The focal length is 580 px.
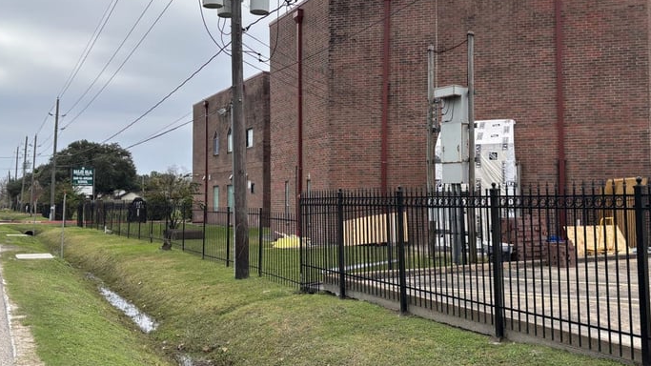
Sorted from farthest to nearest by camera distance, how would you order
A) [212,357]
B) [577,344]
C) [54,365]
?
[212,357] > [54,365] > [577,344]

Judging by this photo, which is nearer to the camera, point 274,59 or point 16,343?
point 16,343

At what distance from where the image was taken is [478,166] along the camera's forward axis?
17.1 meters

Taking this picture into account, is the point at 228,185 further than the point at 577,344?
Yes

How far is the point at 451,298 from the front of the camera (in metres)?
7.78

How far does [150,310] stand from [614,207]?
32.8 ft

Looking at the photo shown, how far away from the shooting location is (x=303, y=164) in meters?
22.0

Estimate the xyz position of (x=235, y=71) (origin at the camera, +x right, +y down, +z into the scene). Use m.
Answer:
(-2.03, -2.54, 13.13)

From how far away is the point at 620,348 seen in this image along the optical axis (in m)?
5.38

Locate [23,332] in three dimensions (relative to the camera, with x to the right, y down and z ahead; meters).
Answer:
(-4.38, 2.16, 8.62)

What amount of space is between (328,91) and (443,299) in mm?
13003

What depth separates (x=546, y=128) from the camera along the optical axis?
17.4 m

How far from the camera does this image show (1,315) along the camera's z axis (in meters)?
9.80

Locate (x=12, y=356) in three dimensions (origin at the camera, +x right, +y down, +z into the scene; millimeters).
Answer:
(-3815, 2122, 7264)

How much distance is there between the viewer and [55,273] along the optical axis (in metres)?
16.5

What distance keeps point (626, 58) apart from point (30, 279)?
676 inches

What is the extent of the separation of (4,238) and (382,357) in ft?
91.5

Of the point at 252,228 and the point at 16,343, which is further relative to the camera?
the point at 252,228

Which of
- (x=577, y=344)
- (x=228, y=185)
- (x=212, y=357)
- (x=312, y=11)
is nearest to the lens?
(x=577, y=344)

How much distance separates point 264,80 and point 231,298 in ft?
64.3

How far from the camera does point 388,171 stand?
1917 centimetres

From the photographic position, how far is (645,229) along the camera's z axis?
5.23 metres

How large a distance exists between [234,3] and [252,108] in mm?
17412
